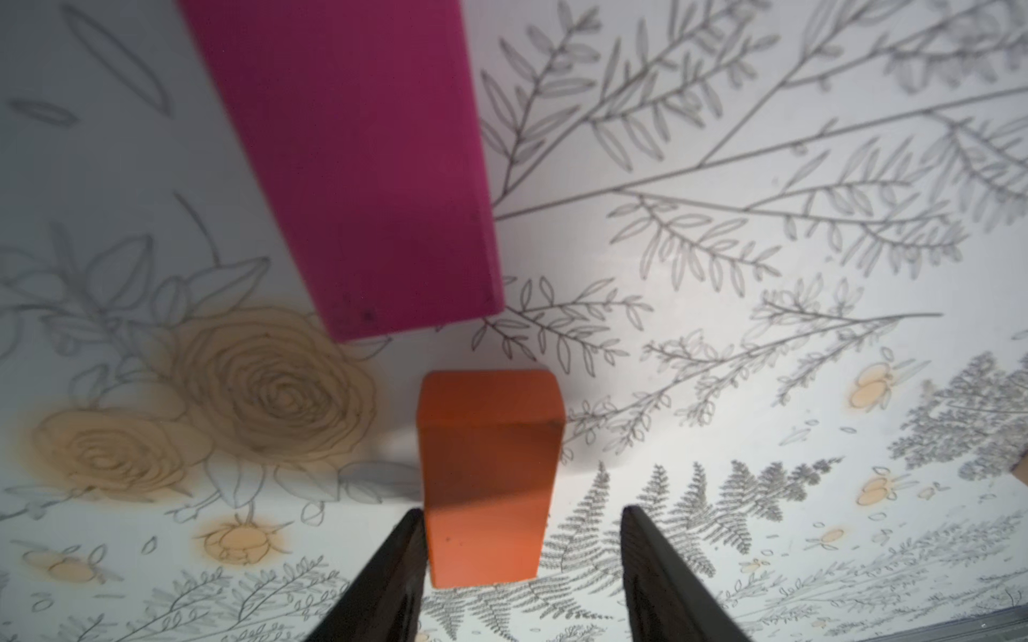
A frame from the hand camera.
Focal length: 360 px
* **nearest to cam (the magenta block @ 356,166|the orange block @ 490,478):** The magenta block.
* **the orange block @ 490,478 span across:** 30 millimeters.
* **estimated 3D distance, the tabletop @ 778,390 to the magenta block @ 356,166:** 110 millimeters.
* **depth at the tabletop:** 97 millimeters.
